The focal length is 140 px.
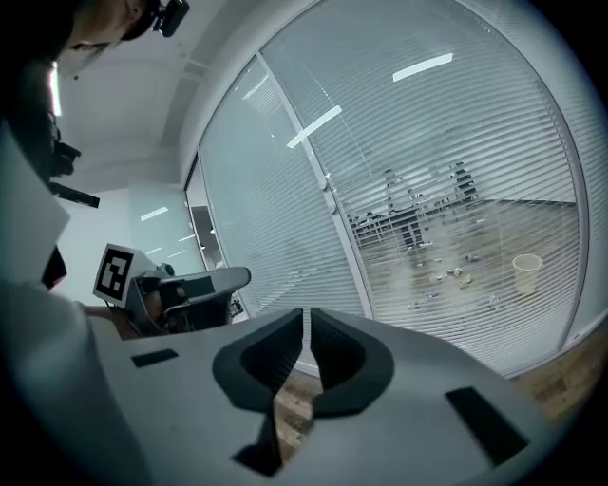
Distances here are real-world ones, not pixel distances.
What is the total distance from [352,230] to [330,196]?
6.29 inches

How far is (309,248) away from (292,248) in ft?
0.357

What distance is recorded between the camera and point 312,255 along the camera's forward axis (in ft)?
2.264

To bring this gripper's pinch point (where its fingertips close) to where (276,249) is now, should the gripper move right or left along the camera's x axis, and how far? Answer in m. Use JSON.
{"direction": "left", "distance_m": 0.155}

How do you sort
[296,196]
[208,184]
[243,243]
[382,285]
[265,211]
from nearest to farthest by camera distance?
[382,285]
[296,196]
[265,211]
[243,243]
[208,184]

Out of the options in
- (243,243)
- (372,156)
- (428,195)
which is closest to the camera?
(428,195)

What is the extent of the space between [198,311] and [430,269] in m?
0.634

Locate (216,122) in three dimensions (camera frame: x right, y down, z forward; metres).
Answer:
(-0.833, -1.105, 0.994)

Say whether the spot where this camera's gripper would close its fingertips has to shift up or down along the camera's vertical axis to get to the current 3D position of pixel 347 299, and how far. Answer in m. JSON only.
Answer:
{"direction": "down", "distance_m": 0.222}

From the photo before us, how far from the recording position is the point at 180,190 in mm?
1836

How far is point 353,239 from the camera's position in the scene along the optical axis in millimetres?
556

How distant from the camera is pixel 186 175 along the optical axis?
164.2 cm

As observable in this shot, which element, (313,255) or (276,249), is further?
(276,249)

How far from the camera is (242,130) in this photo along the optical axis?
0.808 meters

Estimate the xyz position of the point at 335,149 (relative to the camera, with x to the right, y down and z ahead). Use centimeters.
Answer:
(12.7, -37.1, 52.2)

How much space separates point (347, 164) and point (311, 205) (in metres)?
0.233

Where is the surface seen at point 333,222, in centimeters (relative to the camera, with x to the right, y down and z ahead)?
(12.2, -7.4, 59.3)

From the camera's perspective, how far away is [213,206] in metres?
1.221

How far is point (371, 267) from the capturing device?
536 millimetres

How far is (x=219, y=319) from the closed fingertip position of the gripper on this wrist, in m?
0.132

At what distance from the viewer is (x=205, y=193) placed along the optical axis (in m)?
1.279

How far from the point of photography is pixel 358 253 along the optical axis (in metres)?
0.555

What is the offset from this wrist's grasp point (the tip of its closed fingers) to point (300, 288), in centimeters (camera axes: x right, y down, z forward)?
(-1.6, 21.5, 67.2)

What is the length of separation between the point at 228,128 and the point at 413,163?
127.6cm

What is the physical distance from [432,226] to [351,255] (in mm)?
315

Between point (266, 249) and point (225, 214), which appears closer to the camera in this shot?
point (266, 249)

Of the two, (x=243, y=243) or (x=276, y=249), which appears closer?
(x=276, y=249)
